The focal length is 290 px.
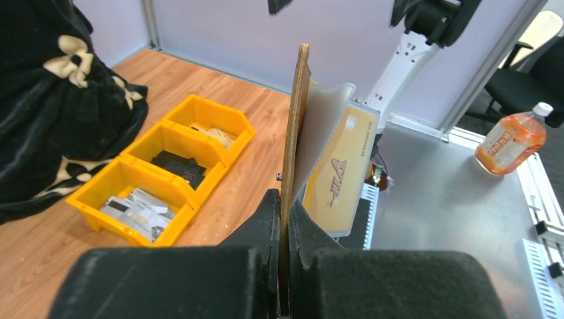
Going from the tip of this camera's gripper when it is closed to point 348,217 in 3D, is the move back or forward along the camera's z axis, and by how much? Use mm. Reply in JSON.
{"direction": "forward", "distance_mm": 53}

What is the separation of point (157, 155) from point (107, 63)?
44.5 centimetres

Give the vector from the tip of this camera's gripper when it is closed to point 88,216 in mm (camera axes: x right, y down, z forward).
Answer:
(-333, 73, 329)

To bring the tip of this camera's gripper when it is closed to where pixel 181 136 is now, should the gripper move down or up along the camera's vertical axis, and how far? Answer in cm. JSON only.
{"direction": "up", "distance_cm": 7.4}

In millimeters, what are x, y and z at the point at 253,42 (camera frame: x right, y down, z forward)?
(-108, -381, 911)

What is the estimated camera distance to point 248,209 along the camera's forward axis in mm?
598

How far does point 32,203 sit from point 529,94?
2.657m

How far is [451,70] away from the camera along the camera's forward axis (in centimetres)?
76.2

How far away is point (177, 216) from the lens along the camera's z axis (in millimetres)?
512

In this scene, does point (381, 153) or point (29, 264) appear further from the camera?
point (381, 153)

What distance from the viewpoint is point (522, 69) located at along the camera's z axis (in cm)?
223.5

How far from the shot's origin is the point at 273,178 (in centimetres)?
66.2

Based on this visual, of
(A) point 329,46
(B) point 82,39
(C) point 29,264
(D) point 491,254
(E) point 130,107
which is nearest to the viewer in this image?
(C) point 29,264

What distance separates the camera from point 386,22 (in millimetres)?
749

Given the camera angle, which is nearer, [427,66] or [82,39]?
[82,39]

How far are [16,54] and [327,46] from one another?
69.3cm

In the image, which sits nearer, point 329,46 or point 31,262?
point 31,262

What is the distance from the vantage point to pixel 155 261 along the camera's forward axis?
0.033 meters

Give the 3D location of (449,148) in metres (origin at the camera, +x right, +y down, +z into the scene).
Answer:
(0.476, -0.041, 0.834)

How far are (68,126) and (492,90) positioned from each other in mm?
2434

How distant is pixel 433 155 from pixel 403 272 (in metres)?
0.871

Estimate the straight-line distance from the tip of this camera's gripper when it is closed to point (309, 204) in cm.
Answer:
3.9

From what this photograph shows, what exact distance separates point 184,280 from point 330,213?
6.57 inches

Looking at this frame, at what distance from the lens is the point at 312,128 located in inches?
4.62

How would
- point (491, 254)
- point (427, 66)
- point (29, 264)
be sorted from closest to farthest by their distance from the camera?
1. point (29, 264)
2. point (491, 254)
3. point (427, 66)

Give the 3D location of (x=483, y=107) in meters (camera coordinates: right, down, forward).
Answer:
(1.672, -0.470, 2.424)

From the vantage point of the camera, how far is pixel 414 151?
0.801 m
